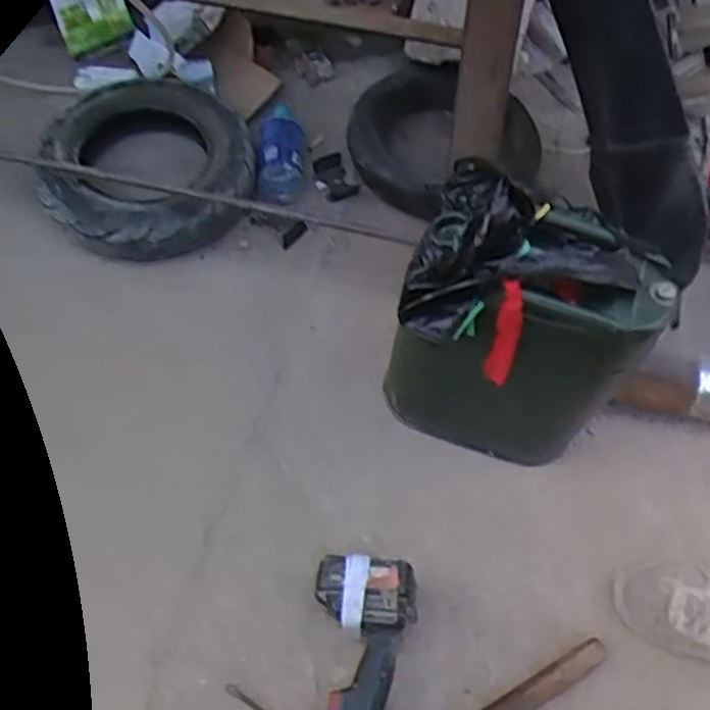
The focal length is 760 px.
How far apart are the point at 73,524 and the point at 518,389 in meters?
0.726

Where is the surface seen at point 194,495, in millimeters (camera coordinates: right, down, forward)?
(-236, 206, 1112)

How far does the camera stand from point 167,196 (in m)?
1.181

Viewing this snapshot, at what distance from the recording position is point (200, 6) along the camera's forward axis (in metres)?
1.383

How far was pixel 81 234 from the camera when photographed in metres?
1.200

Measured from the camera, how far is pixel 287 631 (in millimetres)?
962

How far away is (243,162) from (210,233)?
13.0cm

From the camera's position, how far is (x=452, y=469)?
1102 millimetres

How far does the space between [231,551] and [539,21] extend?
127.5cm

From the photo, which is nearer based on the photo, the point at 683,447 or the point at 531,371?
the point at 531,371

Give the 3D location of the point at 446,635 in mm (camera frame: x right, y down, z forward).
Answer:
(118, 362, 976)

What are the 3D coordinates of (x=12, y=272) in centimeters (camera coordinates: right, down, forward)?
(-53.1, -12.7, 117.3)

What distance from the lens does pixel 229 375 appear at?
1.182m

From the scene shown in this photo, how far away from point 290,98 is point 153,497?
0.802 metres

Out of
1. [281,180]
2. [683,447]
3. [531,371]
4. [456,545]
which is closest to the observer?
[531,371]

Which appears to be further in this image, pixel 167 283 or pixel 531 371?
pixel 167 283

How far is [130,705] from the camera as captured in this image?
0.920 metres

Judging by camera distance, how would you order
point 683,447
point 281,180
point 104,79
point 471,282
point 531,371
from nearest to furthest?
point 471,282, point 531,371, point 683,447, point 281,180, point 104,79

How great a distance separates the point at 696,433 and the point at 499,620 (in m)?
0.438

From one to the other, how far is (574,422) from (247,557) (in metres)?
0.470

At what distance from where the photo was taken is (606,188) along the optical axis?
3.302 ft

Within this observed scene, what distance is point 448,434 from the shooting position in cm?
110.0

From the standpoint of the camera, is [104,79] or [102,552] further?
[104,79]
